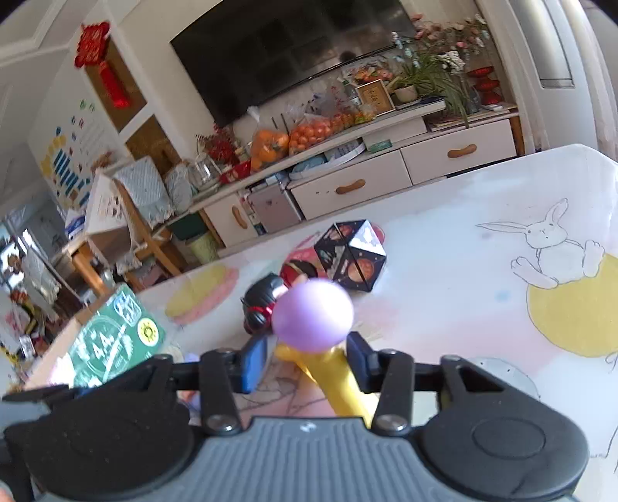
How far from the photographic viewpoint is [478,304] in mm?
180

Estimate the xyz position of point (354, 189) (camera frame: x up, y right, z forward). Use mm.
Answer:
(335, 193, 1139)

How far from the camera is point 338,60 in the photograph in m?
1.03

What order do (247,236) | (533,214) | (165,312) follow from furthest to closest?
(247,236) > (165,312) > (533,214)

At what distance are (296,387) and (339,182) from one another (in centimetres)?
106.4

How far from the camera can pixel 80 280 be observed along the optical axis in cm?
135.8

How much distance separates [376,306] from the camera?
23.3 centimetres

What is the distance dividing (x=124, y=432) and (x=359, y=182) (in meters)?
1.18

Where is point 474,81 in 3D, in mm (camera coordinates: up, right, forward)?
(842, 742, 903)

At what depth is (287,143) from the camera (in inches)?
43.98

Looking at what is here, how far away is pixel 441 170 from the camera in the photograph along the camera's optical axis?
1.03m

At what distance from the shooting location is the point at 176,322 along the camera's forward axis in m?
0.39

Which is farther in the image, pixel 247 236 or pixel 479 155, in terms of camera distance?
pixel 247 236

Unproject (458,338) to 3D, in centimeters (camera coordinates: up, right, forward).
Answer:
(-4.6, 10.1, 16.8)

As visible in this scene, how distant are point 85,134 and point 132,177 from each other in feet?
2.96

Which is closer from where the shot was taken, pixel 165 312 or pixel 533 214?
pixel 533 214

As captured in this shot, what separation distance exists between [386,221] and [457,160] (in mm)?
915

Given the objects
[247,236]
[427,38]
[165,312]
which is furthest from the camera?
[247,236]

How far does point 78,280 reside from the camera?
1.36 metres

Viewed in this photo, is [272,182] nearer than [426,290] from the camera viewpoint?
No

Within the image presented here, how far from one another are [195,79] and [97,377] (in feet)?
4.92

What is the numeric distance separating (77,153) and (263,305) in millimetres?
2479

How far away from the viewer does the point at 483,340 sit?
0.16 metres
